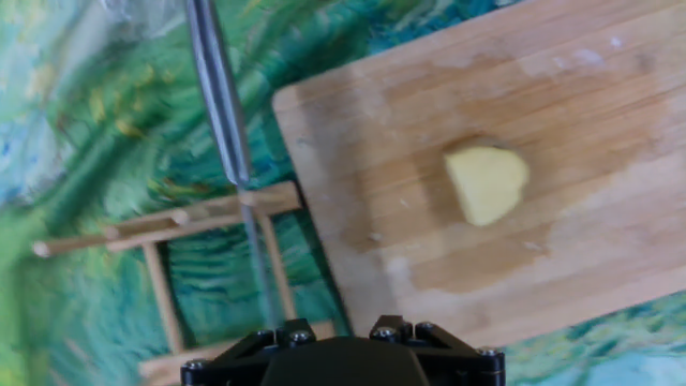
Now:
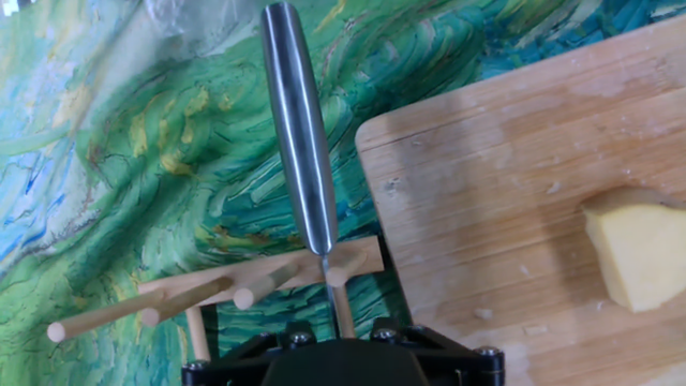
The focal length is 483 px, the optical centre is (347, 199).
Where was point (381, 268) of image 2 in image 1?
[297, 206]
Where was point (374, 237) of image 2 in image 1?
[291, 181]
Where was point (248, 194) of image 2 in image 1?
[188, 150]
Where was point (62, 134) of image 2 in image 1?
[33, 105]
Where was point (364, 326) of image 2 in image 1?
[289, 254]
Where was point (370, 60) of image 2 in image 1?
[280, 40]
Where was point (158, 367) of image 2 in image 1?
[121, 294]
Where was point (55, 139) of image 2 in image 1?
[27, 110]
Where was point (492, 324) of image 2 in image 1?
[381, 244]
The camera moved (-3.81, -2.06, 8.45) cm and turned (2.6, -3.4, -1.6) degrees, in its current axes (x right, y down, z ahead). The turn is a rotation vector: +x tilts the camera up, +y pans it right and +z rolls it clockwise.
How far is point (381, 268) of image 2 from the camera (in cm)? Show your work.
Same point in image 1: (297, 206)
Lens distortion: small
Corrected for the turn = (297, 206) rotated by (-2.6, 3.4, 1.6) degrees = (325, 227)
Parallax in x = 325 - 381 = -56 px
Pixels from centre = 325 - 347 = -22 px
Depth = (focal length * move right - pixels from centre * move ahead) / parallax = (483 * (-3.81) - (-22) * 8.45) / (-56) = (-1840.23 - (-185.9)) / (-56) = -1654.33 / (-56) = 29.5 cm
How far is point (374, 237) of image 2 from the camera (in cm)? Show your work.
Same point in image 1: (291, 181)
Lens distortion: small
Corrected for the turn = (291, 181) rotated by (-2.6, 3.4, 1.6) degrees = (320, 202)
Parallax in x = 320 - 374 = -54 px
Pixels from centre = 320 - 347 = -27 px
Depth = (focal length * move right - pixels from centre * move ahead) / parallax = (483 * (-3.81) - (-27) * 8.45) / (-54) = (-1840.23 - (-228.15)) / (-54) = -1612.08 / (-54) = 29.9 cm
